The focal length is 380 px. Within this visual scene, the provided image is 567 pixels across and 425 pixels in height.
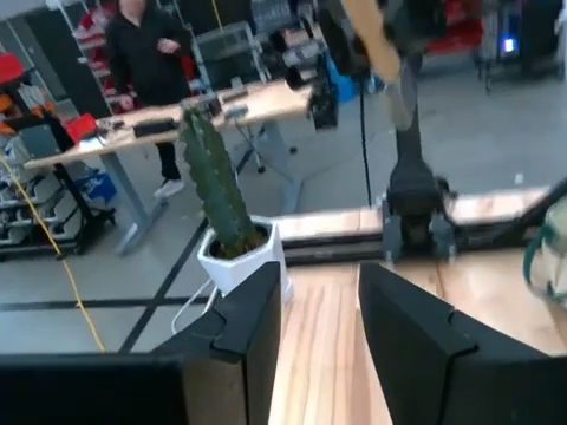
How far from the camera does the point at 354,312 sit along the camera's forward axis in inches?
24.96

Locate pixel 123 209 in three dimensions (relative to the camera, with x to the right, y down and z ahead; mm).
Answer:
(-1404, -25, 3366)

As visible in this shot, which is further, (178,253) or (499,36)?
(499,36)

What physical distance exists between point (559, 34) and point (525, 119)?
1081 millimetres

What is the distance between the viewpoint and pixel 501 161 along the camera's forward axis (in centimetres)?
251.9

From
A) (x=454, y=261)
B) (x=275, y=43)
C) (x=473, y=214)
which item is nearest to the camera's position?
(x=275, y=43)

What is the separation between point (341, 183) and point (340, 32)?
2.489m

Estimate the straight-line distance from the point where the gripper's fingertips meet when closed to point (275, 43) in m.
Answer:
0.279

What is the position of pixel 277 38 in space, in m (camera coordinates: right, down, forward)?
(-0.005, -0.150, 0.331)

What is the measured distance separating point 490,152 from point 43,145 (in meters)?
2.940

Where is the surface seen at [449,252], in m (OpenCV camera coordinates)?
(0.291, 0.070, 0.665)

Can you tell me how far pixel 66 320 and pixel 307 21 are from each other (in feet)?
7.990

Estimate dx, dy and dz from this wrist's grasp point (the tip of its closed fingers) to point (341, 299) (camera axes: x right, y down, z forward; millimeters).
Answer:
(91, 132, 559)

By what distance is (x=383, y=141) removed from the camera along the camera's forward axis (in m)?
3.215

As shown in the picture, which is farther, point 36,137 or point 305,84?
point 36,137

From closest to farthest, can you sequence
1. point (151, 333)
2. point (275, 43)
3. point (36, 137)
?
point (275, 43), point (151, 333), point (36, 137)

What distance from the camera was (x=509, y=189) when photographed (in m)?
2.237

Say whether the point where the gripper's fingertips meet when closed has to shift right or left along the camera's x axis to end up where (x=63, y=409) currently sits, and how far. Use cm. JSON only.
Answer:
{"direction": "left", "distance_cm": 3.3}

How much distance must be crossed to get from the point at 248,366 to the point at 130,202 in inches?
120.27

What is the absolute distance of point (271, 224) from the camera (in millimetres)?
669

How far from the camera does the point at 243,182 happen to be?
10.328 ft

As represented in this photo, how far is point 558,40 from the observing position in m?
3.348

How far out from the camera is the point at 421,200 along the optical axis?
64.0 cm

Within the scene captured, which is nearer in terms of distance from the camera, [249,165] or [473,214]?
[473,214]

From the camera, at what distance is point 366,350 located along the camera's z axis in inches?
22.25

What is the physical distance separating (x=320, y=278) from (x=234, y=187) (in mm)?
255

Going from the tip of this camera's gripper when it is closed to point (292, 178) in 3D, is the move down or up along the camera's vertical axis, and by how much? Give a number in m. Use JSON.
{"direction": "up", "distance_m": 0.258}
